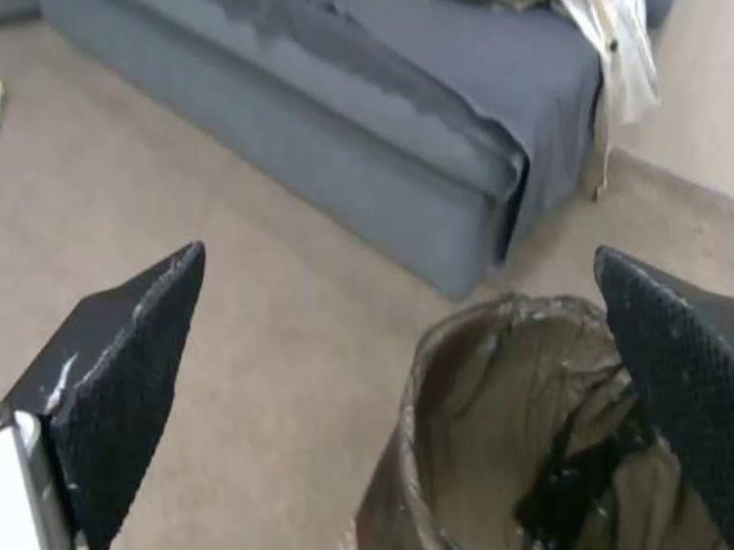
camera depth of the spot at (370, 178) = 33 inches.
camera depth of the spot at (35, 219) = 32 inches.
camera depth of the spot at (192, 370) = 26 inches.
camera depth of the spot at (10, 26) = 53 inches.
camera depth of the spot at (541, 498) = 19 inches.
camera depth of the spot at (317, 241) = 35 inches.
